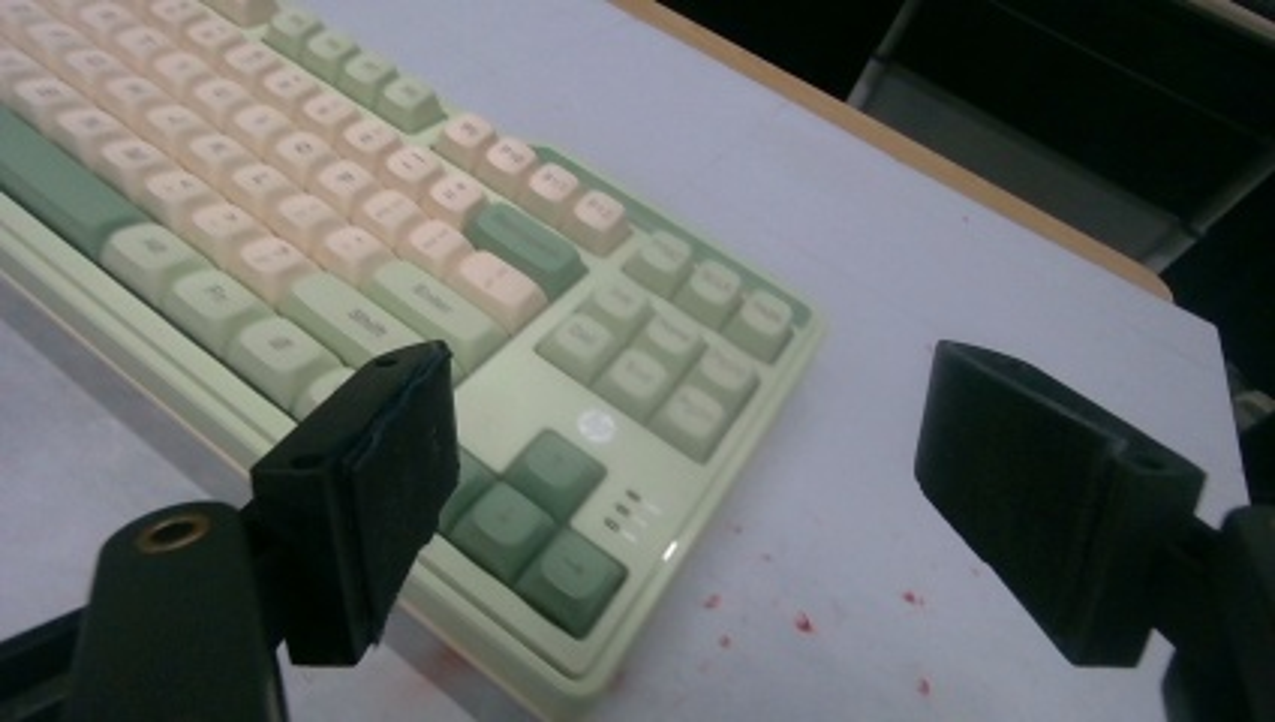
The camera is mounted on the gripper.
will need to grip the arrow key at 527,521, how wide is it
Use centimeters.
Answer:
About 1.6 centimeters, judging by the image.
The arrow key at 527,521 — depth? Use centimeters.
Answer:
Looks like 14.8 centimeters.
